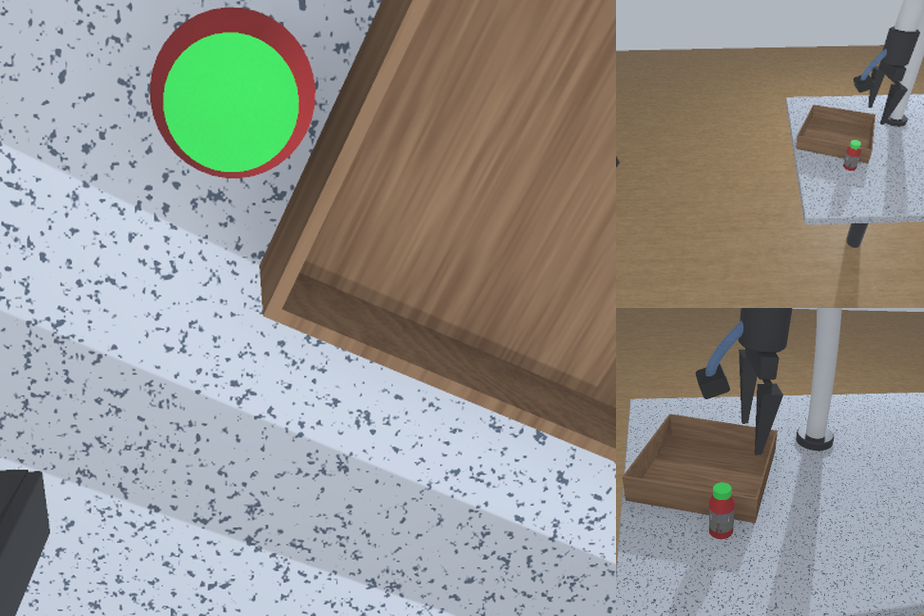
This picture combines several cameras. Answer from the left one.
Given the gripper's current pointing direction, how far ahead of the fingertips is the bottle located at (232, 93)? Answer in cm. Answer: About 8.5 cm
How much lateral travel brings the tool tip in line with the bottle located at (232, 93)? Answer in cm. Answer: Left: 1.8 cm
